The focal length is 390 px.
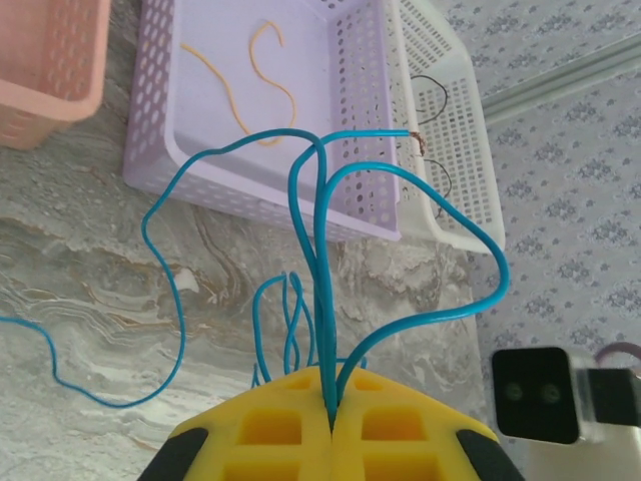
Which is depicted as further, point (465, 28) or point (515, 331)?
point (515, 331)

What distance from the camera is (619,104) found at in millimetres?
689

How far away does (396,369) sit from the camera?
492 mm

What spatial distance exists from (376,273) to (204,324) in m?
0.253

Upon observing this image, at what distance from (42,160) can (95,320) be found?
0.342ft

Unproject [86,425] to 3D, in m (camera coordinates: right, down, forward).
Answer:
(-0.142, 0.110, 0.231)

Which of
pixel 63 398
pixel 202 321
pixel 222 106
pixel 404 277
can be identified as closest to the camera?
pixel 63 398

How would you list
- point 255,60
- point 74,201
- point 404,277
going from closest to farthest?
1. point 74,201
2. point 255,60
3. point 404,277

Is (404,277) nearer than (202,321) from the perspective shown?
No

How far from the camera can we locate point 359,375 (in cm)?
8.3

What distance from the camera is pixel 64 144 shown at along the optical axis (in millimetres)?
252

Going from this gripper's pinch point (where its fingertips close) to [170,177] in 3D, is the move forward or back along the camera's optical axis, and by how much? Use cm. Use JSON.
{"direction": "forward", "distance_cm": 15.9}

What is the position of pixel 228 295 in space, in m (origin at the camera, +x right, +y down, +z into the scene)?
(-0.080, 0.045, 0.326)

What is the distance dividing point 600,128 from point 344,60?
51.9cm

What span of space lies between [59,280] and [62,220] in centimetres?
3.7

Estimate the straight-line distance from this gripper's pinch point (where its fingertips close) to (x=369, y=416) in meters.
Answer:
0.024

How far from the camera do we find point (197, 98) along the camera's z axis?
337 millimetres

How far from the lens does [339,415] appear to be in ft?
0.223

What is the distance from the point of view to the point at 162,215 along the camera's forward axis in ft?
0.969

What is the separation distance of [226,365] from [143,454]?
8.2 centimetres

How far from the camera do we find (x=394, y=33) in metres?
0.447

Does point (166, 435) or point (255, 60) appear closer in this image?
point (166, 435)

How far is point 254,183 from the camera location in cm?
26.0

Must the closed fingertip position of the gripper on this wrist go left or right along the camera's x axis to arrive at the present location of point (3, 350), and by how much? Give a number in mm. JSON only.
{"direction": "left", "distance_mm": 175}

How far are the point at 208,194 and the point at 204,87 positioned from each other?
0.121 m

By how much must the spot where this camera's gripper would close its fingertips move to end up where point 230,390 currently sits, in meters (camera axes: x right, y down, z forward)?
(-0.076, 0.083, 0.217)

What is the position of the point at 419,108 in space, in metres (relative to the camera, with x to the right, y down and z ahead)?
(0.163, -0.230, 0.680)
